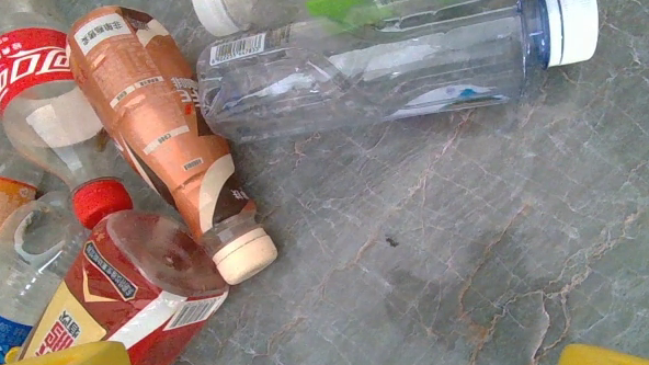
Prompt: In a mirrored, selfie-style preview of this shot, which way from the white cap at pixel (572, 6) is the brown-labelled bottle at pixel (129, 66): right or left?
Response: right

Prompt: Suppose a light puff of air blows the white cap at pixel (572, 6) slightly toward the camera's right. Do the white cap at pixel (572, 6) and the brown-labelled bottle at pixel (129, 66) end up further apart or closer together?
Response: further apart

